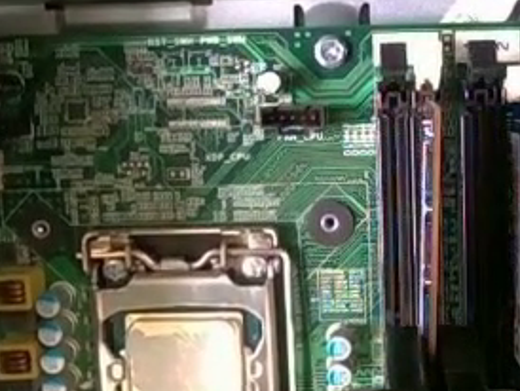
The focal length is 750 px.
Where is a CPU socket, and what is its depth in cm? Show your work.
Position in the image: (192, 302)
Edges: (97, 347), (289, 324)
Apparent span = √((289 - 97)² + (347 - 324)²) = 193 px
Actual span ≈ 5.0 cm
Depth = focal length × actual span / apparent span = 750 × 5.0 / 193 = 19.4 cm
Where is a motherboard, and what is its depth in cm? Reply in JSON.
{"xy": [50, 251], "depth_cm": 19.4}
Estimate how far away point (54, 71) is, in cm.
19.0
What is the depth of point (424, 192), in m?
0.16
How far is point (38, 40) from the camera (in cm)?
18.9
